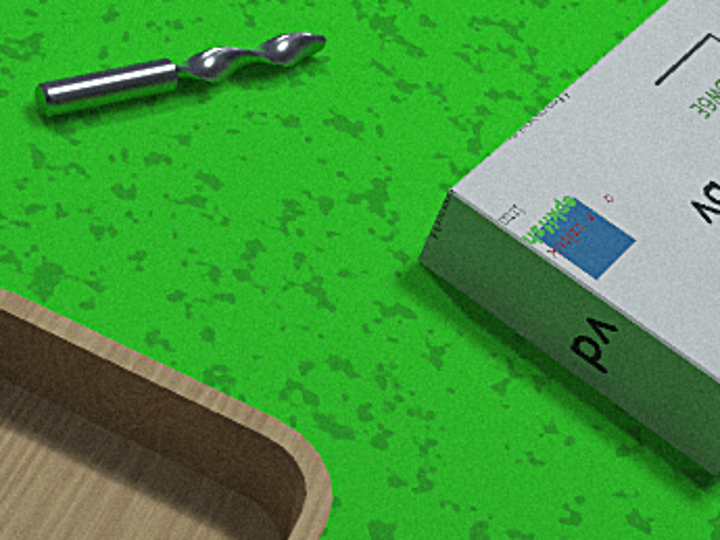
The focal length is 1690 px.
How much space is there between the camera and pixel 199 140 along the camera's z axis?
1.745 feet

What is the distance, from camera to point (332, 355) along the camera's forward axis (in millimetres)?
488

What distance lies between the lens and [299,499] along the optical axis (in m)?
0.422

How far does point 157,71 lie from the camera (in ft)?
1.746
